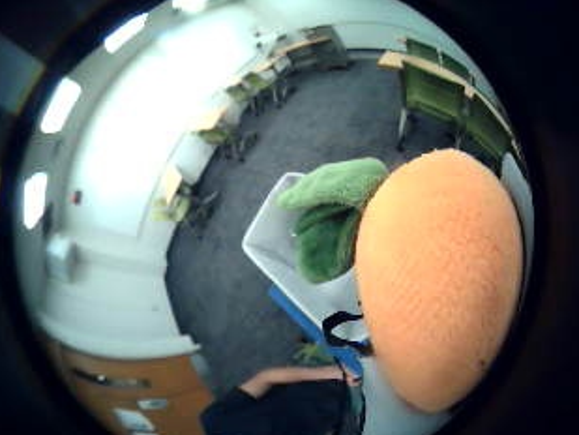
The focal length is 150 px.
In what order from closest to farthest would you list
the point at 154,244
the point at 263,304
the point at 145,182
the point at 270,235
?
the point at 270,235
the point at 263,304
the point at 145,182
the point at 154,244

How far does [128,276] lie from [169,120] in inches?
105.52

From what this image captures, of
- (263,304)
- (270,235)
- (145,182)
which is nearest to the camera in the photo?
(270,235)

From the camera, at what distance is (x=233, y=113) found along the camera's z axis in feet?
7.236

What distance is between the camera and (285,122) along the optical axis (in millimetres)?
1831

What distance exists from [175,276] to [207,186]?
1570 millimetres

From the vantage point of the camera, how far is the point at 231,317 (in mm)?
1193

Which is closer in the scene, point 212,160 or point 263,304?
point 263,304

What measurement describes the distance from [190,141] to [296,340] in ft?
9.594

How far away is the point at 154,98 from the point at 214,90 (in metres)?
1.052

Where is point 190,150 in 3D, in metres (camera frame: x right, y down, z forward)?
(-1.590, -1.126, 1.878)

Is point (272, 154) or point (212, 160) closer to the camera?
point (272, 154)

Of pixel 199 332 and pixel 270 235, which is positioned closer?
pixel 270 235

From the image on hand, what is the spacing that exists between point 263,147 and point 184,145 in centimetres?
133.9

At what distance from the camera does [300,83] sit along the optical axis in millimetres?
2126

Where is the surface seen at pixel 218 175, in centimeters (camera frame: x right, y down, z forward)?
(-108.6, -66.9, 202.0)

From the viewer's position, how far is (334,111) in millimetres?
1572

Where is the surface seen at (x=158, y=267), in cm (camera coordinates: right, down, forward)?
(-241.4, 101.1, 194.0)

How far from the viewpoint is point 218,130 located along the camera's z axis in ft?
5.928

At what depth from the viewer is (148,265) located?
1.761 m

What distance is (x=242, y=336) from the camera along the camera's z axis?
1.088 m

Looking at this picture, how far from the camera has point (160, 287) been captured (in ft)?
5.643

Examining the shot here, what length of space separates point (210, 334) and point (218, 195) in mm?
1797
